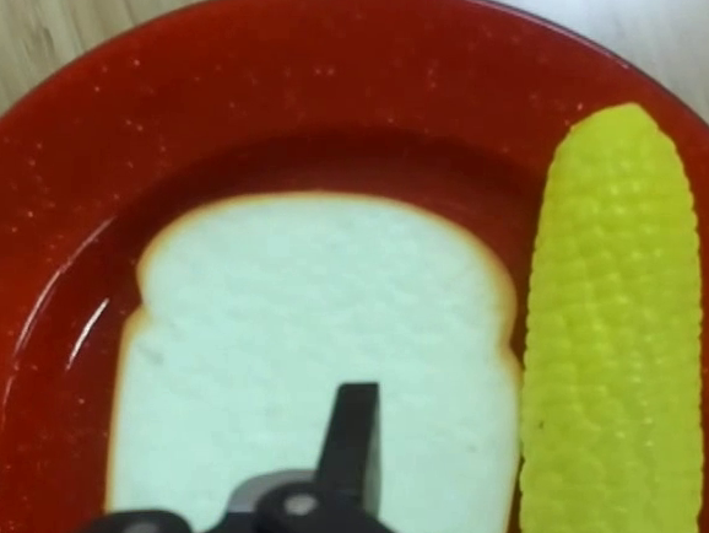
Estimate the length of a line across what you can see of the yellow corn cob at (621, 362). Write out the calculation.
Physical size ≈ 3.8 cm
Edge pixels: (525, 360), (699, 365)
Apparent size = √((699 - 525)² + (365 - 360)²) = 174 px
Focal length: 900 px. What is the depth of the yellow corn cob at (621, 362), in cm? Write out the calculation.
Distance from the camera = focal length × physical size / apparent size = 900 × 3.8 / 174 = 19.7 cm
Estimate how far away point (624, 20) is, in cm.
23.7
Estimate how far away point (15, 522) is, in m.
0.231
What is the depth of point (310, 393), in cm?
20.6
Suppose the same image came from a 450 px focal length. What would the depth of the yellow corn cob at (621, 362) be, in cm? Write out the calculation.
Distance from the camera = focal length × physical size / apparent size = 450 × 3.8 / 174 = 9.8 cm
